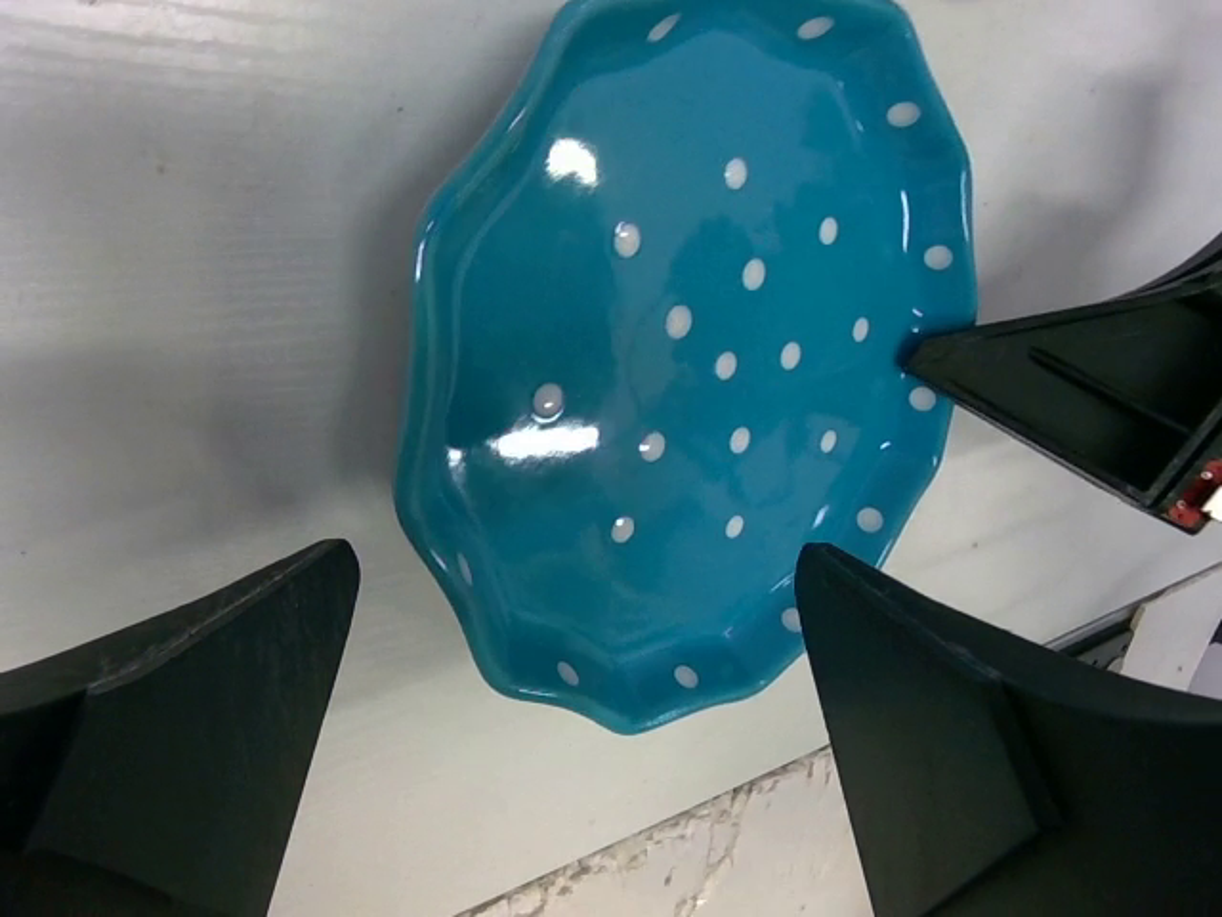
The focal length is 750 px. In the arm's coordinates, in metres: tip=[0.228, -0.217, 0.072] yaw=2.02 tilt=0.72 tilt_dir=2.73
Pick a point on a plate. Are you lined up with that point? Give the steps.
Plate: pixel (707, 344)
Going straight down, the gripper lands at: (477, 472)
Error right in the image ~ 0.070 m
Error up in the image ~ 0.022 m
Image right, in the arm's axes = (cos(yaw), sin(yaw)) = (cos(2.02), sin(2.02)) = (-0.434, 0.901)
Image up, in the arm's axes = (-sin(yaw), cos(yaw)) = (-0.901, -0.434)
Move = error right * image right + error up * image up = 0.070 * (-0.434, 0.901) + 0.022 * (-0.901, -0.434) = (-0.050, 0.054) m
Goal = tip + move = (0.228, -0.217) + (-0.050, 0.054) = (0.178, -0.163) m
Distance to move = sqrt((-0.050)**2 + 0.054**2) = 0.074 m
Lined up (within 0.02 m)? 0.074 >= 0.02, so no
